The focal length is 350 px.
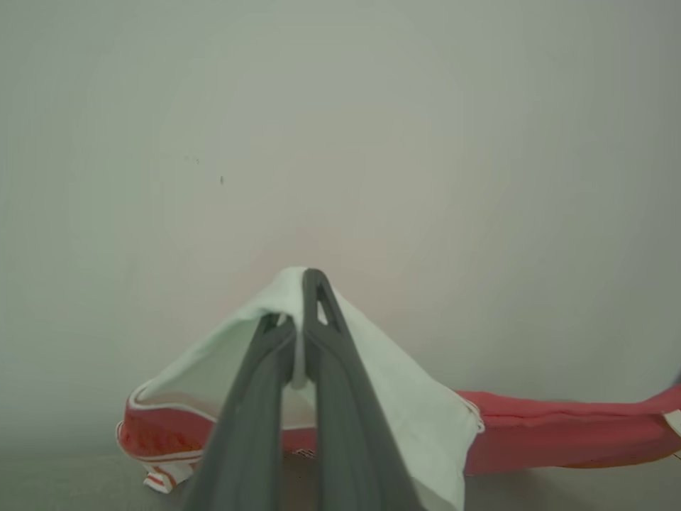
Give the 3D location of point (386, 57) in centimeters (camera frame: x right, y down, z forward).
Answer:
(5.3, -23.5, 42.1)

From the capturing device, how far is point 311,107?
15.74 inches

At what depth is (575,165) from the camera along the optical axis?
50.6 cm

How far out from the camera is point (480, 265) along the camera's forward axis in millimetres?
498

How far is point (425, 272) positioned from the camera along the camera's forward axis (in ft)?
1.58

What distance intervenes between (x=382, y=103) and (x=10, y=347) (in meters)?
0.51

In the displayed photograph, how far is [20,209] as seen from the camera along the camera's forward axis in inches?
11.39

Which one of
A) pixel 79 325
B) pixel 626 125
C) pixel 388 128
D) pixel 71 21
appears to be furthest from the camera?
pixel 626 125

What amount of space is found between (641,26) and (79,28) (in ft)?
2.16

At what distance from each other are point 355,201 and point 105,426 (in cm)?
42.6

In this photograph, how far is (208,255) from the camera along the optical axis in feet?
1.27

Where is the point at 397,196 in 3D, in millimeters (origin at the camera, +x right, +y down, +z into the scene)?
(72, -76, 454)

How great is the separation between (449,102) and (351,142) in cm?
13.4

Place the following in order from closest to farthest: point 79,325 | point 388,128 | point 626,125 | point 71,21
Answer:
point 71,21 < point 79,325 < point 388,128 < point 626,125

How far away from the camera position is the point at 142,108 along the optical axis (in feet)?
1.05

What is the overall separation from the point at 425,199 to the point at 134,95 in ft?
1.16

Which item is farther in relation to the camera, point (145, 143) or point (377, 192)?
point (377, 192)

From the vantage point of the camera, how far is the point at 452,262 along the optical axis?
489mm

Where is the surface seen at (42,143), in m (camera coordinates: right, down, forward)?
(-0.283, -0.108, 0.287)

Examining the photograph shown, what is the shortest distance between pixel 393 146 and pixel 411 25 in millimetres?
138

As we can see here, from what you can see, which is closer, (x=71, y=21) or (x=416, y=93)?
(x=71, y=21)

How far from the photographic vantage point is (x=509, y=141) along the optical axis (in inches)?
18.53
